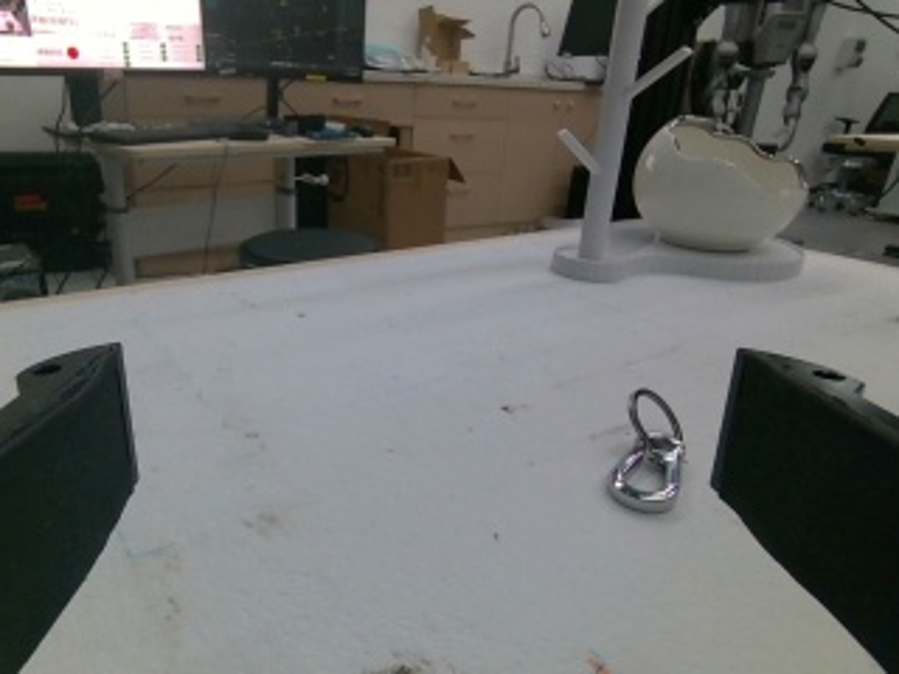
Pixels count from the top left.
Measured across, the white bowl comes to 13 cm.
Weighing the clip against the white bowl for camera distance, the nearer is the clip.
